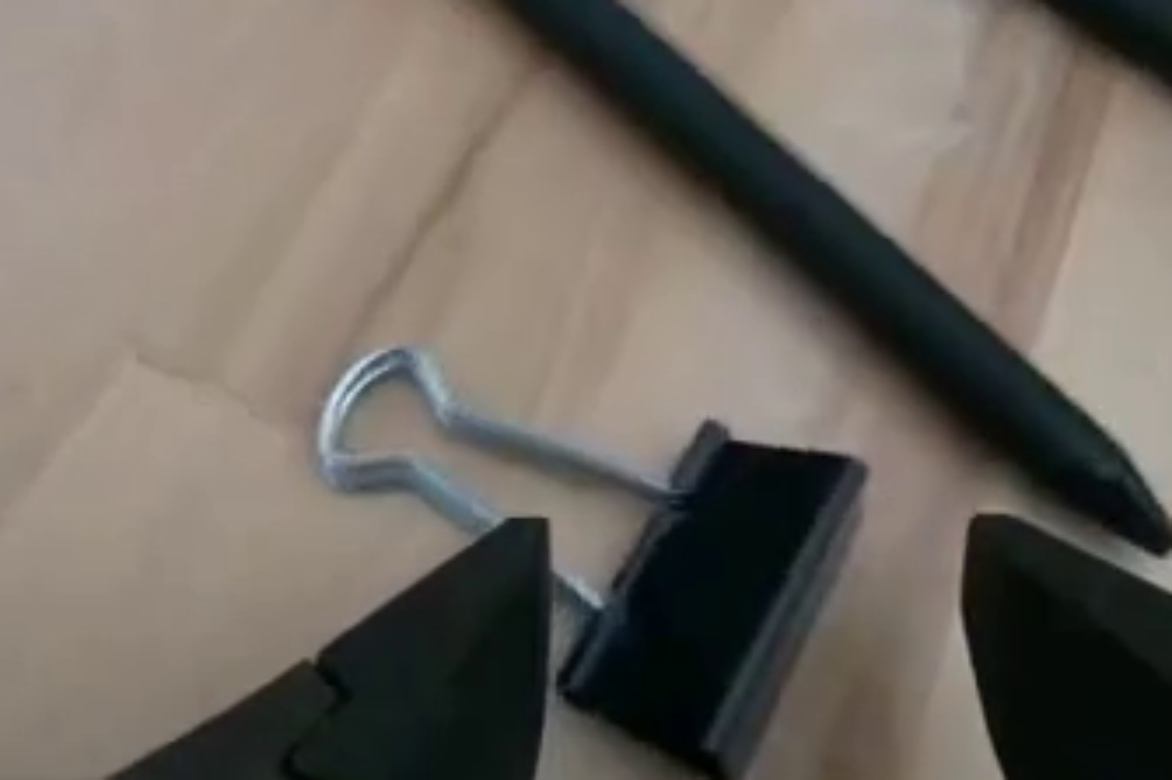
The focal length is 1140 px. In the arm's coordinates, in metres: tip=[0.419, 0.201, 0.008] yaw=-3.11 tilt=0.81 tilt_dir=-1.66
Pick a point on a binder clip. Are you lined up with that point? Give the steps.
Binder clip: at (697, 624)
Spot straight below the gripper: (740, 577)
Error right in the image ≈ -0.004 m
Error up in the image ≈ -0.004 m
Image right, in the arm's axes = (cos(yaw), sin(yaw)) = (cos(-3.11), sin(-3.11)) = (-1.000, -0.032)
Image up, in the arm's axes = (-sin(yaw), cos(yaw)) = (0.032, -1.000)
Move = error right * image right + error up * image up = -0.004 * (-1.000, -0.032) + (-0.004) * (0.032, -1.000) = (0.004, 0.004) m
Target = tip + move = (0.419, 0.201) + (0.004, 0.004) = (0.423, 0.205) m
Length of the move = sqrt(0.004^2 + 0.004^2) = 0.006 m
Lined up (within 0.02 m)? 0.006 < 0.02, so yes
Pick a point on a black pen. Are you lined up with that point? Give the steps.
Black pen: at (1009, 403)
Spot straight below the gripper: (740, 577)
Error right in the image ≈ 0.032 m
Error up in the image ≈ 0.022 m
Image right, in the arm's axes = (cos(yaw), sin(yaw)) = (cos(-3.11), sin(-3.11)) = (-1.000, -0.032)
Image up, in the arm's axes = (-sin(yaw), cos(yaw)) = (0.032, -1.000)
Move = error right * image right + error up * image up = 0.032 * (-1.000, -0.032) + 0.022 * (0.032, -1.000) = (-0.031, -0.023) m
Target = tip + move = (0.419, 0.201) + (-0.031, -0.023) = (0.388, 0.178) m
Length of the move = sqrt((-0.031)^2 + (-0.023)^2) = 0.039 m
Lined up (within 0.02 m)? 0.039 >= 0.02, so no
